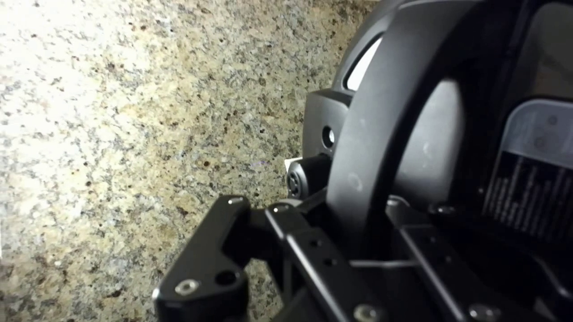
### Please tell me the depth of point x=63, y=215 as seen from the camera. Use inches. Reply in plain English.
Looks like 14.1 inches.

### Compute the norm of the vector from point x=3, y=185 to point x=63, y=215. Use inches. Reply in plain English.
I get 2.5 inches.

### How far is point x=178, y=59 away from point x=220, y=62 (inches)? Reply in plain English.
That's roughly 2.2 inches.

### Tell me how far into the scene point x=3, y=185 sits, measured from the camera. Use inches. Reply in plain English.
It's 13.6 inches away.

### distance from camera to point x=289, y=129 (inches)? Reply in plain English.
Close to 19.0 inches.

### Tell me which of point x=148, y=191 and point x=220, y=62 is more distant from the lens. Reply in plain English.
Point x=220, y=62 is more distant.

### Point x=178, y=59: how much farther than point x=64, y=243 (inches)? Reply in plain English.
Close to 3.6 inches.

